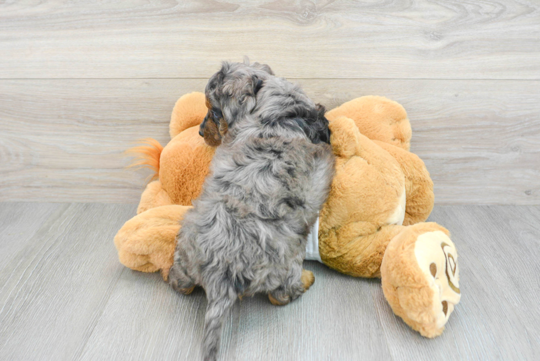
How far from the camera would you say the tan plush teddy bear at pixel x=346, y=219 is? approx. 26.0 in
